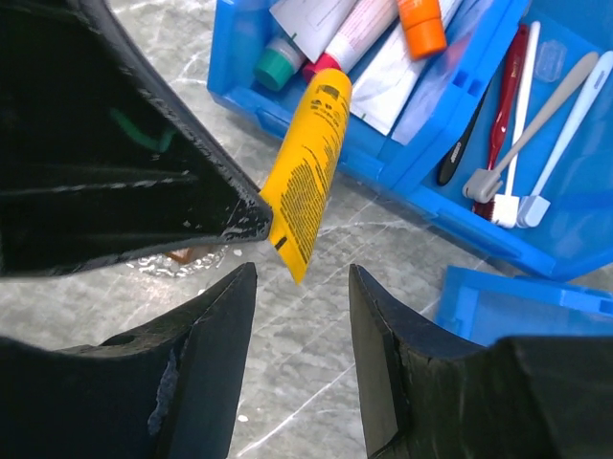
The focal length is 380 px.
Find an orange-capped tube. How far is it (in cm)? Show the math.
Location: (421, 24)
Edge pixels: (403, 31), (443, 23)
Span in the image = sqrt((443 - 403)^2 + (31 - 23)^2) = 41 px
Real span ≈ 3.0 cm
Distance from the camera = focal length * real span / span in the image = 380 * 3.0 / 41 = 27.8 cm
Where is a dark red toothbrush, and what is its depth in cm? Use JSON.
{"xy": [508, 106], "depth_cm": 32.8}
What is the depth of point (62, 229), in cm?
10.0
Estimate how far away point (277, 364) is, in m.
0.324
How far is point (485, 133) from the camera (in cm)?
33.7
